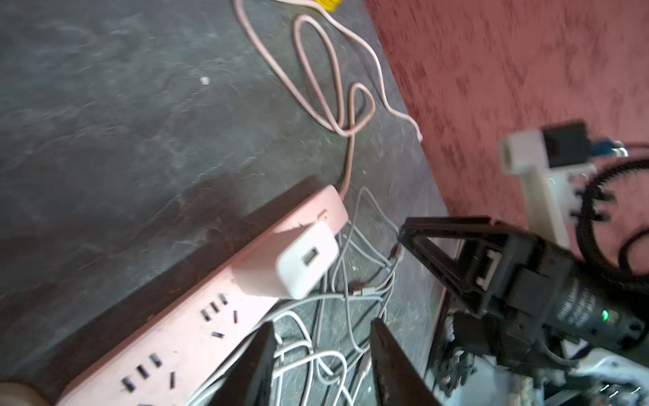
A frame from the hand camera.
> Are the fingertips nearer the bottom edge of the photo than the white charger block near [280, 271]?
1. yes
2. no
1. yes
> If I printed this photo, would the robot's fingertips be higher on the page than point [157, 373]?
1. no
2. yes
2. yes
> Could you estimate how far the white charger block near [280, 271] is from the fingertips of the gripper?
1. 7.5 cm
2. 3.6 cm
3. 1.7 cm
2. 3.6 cm
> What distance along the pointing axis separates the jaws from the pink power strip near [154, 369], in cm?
0.8 cm.
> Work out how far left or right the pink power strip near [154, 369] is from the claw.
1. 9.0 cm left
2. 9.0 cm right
1. 9.0 cm left
